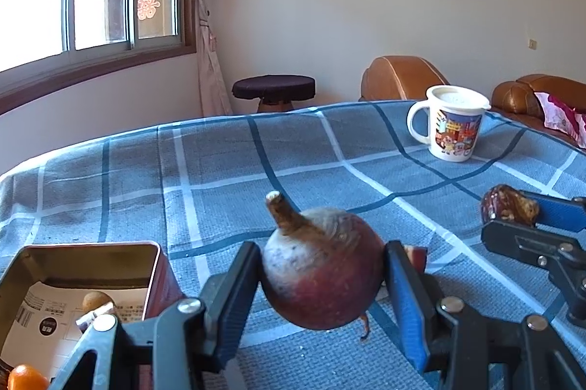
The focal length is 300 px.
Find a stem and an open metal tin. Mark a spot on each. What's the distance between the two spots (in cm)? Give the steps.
Stem: pixel (285, 215), depth ~ 10.1 cm
Open metal tin: pixel (81, 257), depth ~ 16.9 cm
Offset across the image ~ 18.0 cm
Depth offset = 16.9 - 10.1 = 6.8 cm
Distance = sqrt(offset across the image**2 + depth offset**2) = sqrt(18.0**2 + 6.8**2) = 19.2 cm
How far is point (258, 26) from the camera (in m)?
2.238
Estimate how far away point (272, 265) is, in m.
0.100
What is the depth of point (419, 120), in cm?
45.9
